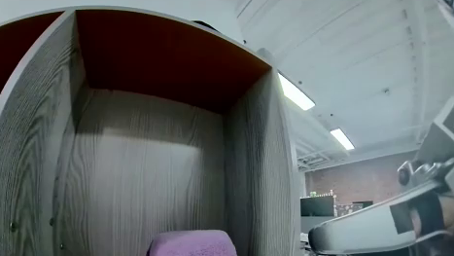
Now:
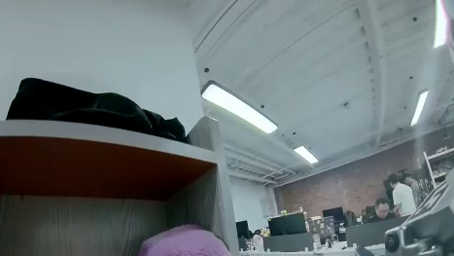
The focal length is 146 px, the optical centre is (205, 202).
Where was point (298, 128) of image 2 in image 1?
[336, 110]
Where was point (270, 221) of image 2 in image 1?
[301, 200]
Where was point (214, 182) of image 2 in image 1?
[270, 78]
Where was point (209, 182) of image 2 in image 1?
[266, 80]
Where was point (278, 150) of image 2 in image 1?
[313, 131]
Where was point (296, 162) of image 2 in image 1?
[330, 146]
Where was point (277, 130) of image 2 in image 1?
[314, 109]
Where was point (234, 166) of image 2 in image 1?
hidden
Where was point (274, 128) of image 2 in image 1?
[311, 105]
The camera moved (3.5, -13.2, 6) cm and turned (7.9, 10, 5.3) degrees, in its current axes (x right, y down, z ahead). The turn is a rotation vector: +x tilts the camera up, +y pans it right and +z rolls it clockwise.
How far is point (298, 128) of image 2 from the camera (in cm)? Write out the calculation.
In image 1: (336, 110)
Lens distortion: too large to triangulate
Depth ≈ 243.2 cm
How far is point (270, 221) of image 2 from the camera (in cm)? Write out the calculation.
In image 1: (301, 200)
Lens distortion: too large to triangulate
Depth ≈ 226.9 cm
